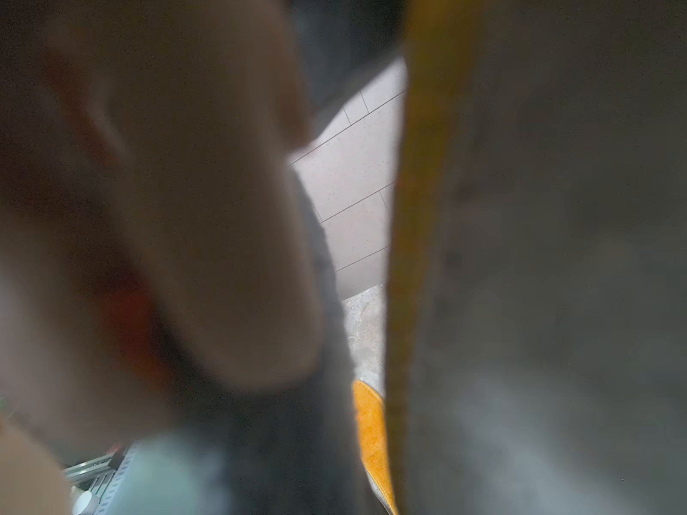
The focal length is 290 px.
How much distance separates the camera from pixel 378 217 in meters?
0.666

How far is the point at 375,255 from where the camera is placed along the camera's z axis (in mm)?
711

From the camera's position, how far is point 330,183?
2.068 ft

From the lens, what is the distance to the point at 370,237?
0.689 m

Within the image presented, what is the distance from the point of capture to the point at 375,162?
2.002ft

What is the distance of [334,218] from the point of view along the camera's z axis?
2.192 feet

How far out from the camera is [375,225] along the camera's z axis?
675 millimetres

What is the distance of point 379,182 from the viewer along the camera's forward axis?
2.065 feet

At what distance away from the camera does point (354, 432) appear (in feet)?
0.219
